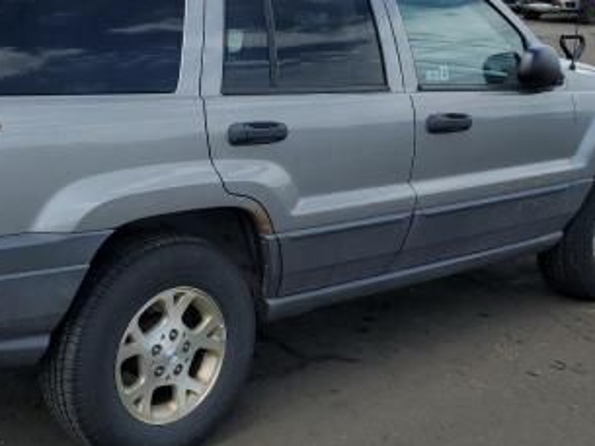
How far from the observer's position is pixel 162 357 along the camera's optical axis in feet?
11.3

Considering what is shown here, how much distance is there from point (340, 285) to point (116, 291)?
3.77 feet

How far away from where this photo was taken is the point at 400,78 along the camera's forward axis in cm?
411

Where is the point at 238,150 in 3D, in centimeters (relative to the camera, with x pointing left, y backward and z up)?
(20, -349, 25)

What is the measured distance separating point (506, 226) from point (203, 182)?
1.89 meters

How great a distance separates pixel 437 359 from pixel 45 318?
215cm

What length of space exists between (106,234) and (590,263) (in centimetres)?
307

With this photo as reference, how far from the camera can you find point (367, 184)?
399cm

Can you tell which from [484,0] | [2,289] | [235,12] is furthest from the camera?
[484,0]

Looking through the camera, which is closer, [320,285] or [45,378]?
[45,378]

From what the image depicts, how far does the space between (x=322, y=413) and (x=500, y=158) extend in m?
1.44

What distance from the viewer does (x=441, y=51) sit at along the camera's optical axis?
4348mm

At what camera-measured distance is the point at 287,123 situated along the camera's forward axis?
3632mm

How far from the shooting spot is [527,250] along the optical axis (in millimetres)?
5010

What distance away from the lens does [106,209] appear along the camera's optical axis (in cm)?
310

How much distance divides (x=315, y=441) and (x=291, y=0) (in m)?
1.65

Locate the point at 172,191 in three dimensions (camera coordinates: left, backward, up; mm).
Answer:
(410, -3273, 103)

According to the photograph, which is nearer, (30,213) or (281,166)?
(30,213)

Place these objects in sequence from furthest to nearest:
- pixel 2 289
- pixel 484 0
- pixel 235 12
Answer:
1. pixel 484 0
2. pixel 235 12
3. pixel 2 289

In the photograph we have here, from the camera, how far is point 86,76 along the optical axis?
10.3ft

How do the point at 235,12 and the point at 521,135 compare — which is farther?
the point at 521,135

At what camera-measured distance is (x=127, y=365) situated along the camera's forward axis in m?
3.44

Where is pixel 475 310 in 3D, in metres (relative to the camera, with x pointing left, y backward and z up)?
(-0.91, -5.35, -0.46)
